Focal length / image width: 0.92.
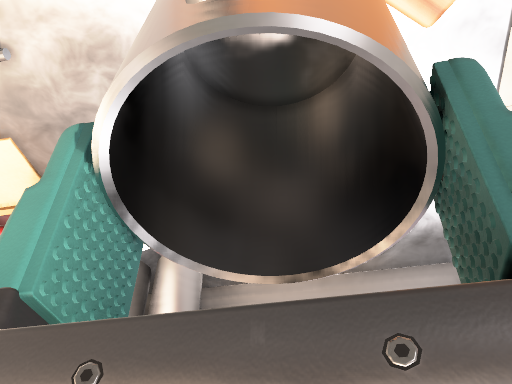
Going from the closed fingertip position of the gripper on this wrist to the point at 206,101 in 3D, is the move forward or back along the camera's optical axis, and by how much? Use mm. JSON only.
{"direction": "forward", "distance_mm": 60}

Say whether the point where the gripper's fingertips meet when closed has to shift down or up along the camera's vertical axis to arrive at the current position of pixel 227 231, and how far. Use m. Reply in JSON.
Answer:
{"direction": "down", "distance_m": 0.025}

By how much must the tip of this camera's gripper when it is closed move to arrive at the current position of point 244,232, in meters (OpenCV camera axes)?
(-0.007, 0.025, 0.023)

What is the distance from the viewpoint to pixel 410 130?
0.124 metres

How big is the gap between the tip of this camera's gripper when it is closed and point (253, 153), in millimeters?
52

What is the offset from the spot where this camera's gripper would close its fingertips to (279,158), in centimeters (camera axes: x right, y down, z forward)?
(0.5, -0.1, 5.0)

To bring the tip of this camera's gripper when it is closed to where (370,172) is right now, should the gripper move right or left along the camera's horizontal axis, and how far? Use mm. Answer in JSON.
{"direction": "right", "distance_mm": 32}

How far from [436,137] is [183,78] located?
0.355 feet

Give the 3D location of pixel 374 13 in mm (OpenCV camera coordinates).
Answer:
(26, -39, 105)

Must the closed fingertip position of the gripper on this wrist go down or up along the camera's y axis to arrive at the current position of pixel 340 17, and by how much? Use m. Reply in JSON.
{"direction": "up", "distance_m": 0.021}

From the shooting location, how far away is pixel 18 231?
3.94 inches

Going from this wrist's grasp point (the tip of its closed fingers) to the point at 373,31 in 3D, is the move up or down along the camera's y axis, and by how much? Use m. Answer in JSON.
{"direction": "up", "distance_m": 0.020}

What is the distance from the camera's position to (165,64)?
0.167m

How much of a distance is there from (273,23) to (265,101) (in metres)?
0.117

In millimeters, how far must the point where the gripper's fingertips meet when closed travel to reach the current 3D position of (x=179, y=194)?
36

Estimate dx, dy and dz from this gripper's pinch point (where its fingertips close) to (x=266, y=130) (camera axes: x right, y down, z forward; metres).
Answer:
(0.001, -0.013, 0.063)

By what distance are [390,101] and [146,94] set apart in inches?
2.92

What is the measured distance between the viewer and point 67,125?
74.4 cm

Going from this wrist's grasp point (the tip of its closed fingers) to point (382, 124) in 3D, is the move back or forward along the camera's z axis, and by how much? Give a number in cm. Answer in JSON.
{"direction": "forward", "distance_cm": 1.9}

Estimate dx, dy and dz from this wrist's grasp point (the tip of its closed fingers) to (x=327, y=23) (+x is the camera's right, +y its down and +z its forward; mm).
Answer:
(10, -19, -42)
